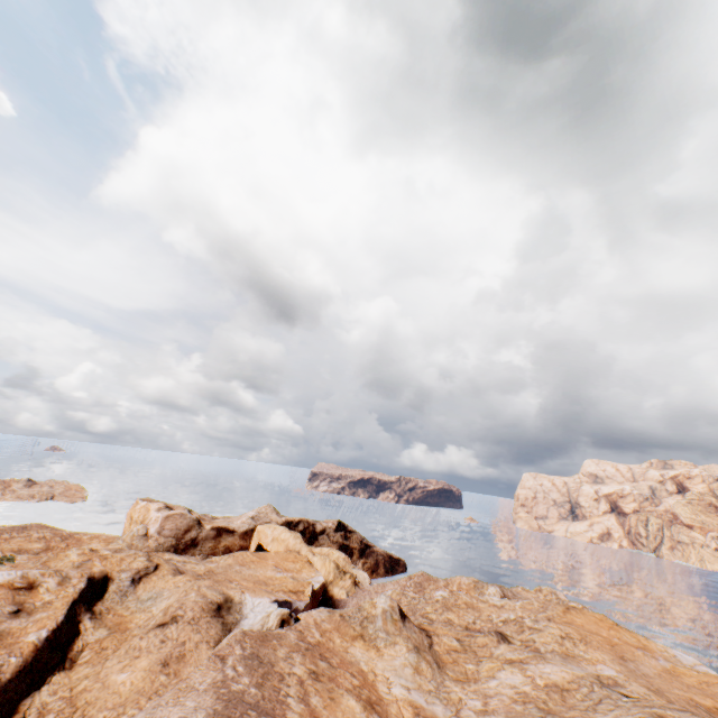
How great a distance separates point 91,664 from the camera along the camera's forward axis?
67.9 feet

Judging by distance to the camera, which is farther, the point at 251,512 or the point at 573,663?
the point at 251,512

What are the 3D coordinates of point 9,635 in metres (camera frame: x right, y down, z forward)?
(-19.36, 15.32, 19.89)

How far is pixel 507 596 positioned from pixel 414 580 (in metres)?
11.9

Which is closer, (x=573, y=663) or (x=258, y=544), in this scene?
(x=573, y=663)

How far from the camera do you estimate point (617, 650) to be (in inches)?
1020

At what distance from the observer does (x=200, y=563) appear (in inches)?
1575

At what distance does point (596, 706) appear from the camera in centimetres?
1891

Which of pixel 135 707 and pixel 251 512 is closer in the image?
pixel 135 707

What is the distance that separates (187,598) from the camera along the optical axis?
2445cm

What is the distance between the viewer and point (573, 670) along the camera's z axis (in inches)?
894

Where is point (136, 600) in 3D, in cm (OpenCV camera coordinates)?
(-1730, 1878, 2789)

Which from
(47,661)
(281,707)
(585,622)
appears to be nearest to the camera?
(281,707)

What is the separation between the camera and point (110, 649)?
21969mm

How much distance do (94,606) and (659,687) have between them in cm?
3795

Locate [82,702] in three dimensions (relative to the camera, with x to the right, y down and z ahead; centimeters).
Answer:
(-1367, 1700, 1775)

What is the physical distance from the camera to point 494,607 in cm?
3456

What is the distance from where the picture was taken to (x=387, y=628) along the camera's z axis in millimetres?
24516

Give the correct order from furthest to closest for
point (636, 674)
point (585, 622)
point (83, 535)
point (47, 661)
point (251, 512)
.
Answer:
point (251, 512), point (83, 535), point (585, 622), point (636, 674), point (47, 661)

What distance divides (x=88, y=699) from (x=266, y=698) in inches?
388

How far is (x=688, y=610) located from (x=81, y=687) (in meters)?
112

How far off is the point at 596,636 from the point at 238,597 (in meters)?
26.8

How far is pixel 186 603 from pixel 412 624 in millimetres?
15630
